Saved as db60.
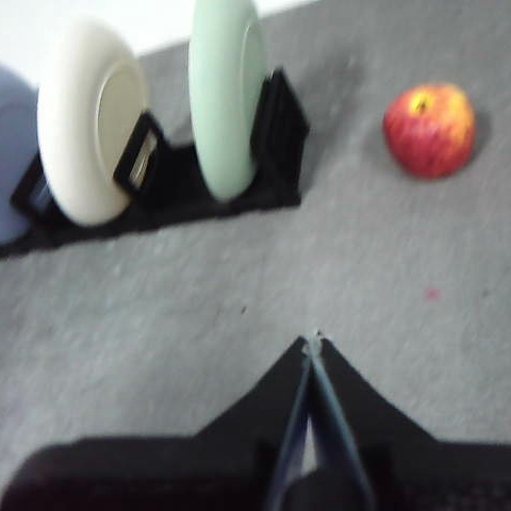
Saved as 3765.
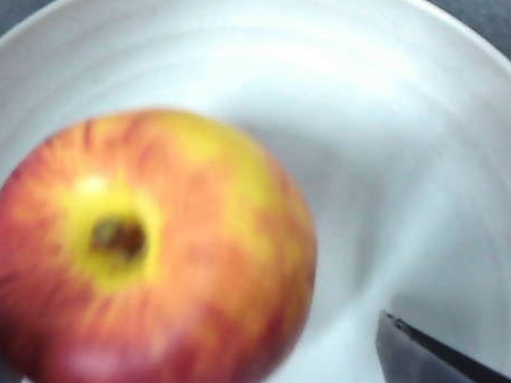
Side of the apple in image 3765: left.
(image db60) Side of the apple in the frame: right.
